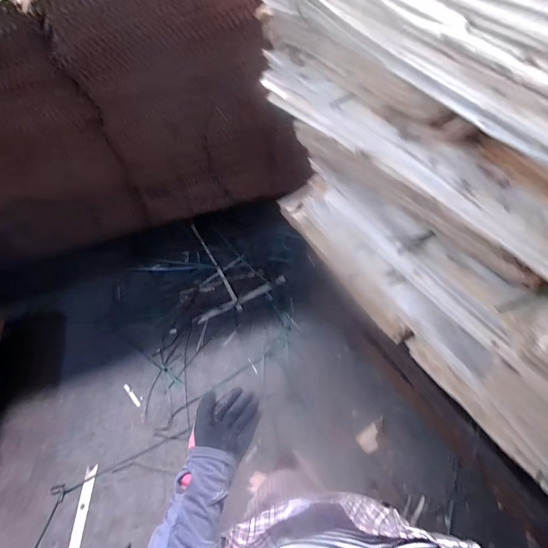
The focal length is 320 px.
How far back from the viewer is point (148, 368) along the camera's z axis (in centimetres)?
141.1

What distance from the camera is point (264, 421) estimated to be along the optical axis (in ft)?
4.149

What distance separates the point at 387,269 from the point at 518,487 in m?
0.865

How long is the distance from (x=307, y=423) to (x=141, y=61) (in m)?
1.472

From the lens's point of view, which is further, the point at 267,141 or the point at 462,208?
the point at 267,141

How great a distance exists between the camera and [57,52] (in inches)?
39.28

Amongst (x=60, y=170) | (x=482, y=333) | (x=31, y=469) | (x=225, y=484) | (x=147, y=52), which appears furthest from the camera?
(x=60, y=170)

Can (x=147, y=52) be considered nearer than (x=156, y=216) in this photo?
Yes

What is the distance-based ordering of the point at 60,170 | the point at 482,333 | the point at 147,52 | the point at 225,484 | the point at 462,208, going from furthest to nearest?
the point at 60,170, the point at 147,52, the point at 482,333, the point at 462,208, the point at 225,484

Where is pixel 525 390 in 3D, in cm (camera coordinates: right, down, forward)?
(54.2, 25.2, 68.2)

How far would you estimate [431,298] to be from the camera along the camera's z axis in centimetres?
81.1

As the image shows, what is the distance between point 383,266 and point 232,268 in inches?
36.75

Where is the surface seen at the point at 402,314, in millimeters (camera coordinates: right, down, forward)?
(393, 125, 965)

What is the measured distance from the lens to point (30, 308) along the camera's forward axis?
1469mm

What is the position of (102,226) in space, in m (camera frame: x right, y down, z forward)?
(-0.914, -0.251, 1.687)

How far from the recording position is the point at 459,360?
2.770 ft

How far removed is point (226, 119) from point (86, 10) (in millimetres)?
562

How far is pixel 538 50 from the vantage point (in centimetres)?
37.4

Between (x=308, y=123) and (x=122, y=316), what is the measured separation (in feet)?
4.096

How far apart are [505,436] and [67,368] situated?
1.613 metres

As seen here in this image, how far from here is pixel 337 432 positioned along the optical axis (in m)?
1.246

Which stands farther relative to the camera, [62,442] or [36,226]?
[36,226]

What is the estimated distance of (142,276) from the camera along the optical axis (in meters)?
1.685
